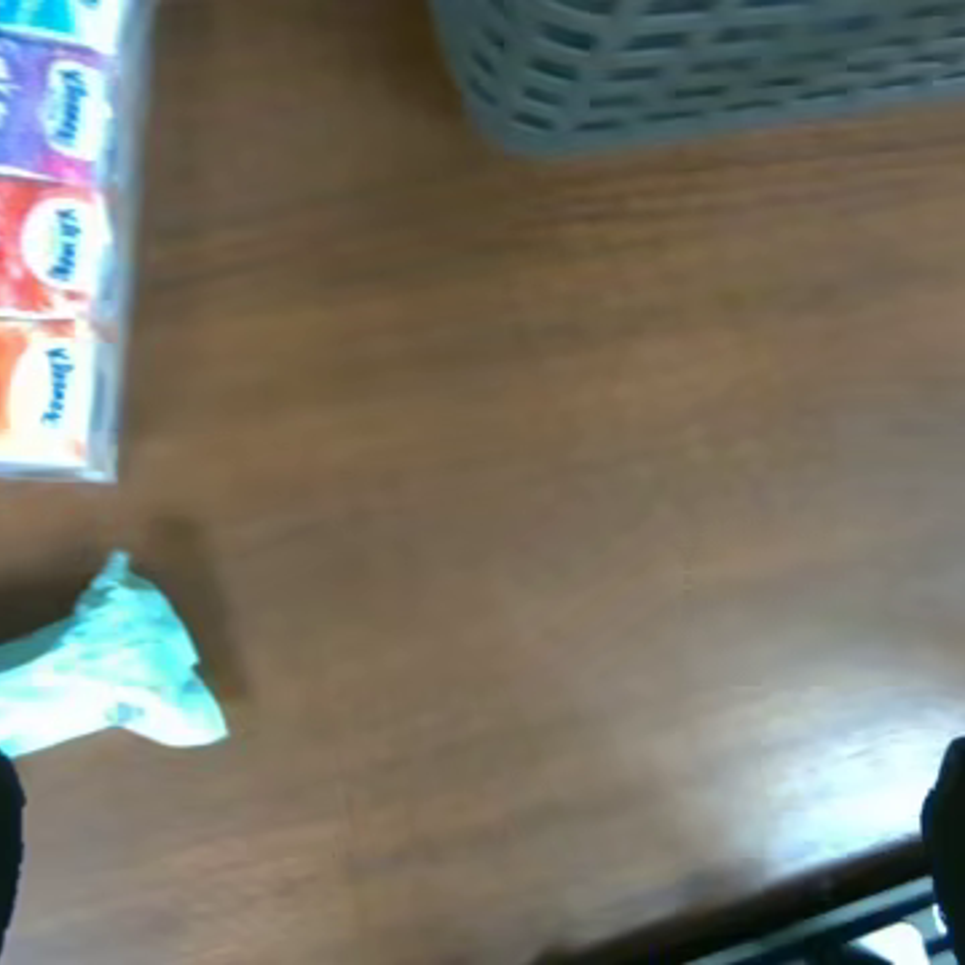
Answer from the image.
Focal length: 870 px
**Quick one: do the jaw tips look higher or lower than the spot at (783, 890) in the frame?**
higher

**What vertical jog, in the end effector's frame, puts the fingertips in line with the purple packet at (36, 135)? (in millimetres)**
up 47

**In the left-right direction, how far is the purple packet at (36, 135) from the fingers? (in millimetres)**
left 176

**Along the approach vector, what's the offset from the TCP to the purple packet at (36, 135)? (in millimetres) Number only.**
276

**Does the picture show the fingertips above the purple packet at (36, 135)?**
no

